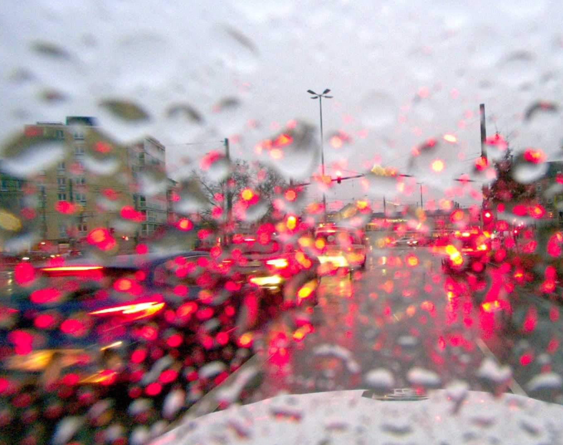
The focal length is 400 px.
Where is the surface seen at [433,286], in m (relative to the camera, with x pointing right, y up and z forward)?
(6.48, -2.70, 16.10)

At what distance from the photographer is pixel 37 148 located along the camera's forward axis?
83.0 meters

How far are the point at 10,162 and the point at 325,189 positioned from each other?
66932 millimetres

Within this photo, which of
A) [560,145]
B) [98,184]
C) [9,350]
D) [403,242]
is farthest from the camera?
[98,184]

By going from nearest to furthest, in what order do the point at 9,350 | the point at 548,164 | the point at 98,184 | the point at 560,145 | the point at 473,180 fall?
the point at 9,350, the point at 560,145, the point at 548,164, the point at 473,180, the point at 98,184

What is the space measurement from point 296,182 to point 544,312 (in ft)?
75.9

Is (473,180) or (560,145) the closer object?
(560,145)

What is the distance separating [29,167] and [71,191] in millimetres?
7320

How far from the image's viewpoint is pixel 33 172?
3256 inches

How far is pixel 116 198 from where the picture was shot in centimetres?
8175

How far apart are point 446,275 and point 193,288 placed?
1378 cm

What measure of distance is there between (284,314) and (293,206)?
65.7 feet

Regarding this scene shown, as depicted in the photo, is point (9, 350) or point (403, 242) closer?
point (9, 350)

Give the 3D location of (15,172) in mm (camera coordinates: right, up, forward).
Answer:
(-42672, 8106, 83150)

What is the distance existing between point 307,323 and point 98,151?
82205 millimetres

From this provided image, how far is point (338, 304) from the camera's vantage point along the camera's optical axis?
1745cm

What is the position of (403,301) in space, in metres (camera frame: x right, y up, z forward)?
(2.92, -1.85, 9.11)

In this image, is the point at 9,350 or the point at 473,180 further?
the point at 473,180

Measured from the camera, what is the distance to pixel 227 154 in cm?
2411

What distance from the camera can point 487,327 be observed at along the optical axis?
25190 millimetres

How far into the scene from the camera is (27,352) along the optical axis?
418 cm

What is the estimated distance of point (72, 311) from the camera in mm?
4190

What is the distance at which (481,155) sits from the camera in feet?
85.6
